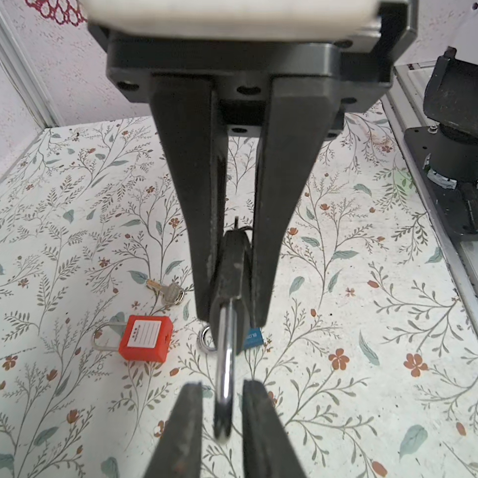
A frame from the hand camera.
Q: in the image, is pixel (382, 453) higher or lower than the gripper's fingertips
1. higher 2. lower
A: 2.
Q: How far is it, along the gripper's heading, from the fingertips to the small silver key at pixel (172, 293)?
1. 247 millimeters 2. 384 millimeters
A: 1.
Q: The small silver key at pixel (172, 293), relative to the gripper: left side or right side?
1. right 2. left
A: 2.
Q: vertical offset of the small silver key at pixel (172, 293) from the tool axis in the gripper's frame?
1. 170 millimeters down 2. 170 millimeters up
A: 1.
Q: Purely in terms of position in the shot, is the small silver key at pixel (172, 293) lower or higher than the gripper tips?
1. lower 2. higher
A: 2.
